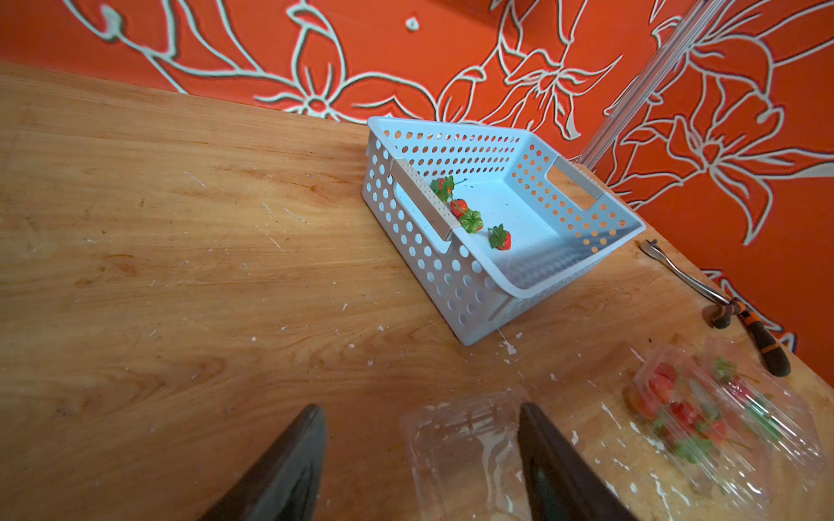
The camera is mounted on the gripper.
To line up with the container at column 484, row 285, the gripper must shift right.
To line up with the strawberry at column 499, row 235, the gripper must shift right.
